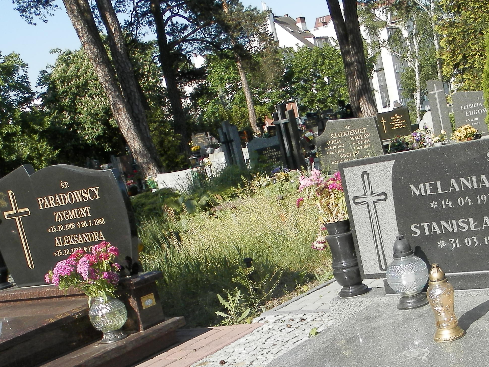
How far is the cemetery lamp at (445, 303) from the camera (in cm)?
343.9
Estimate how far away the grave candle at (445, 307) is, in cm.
343.9
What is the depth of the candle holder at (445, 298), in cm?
343.9
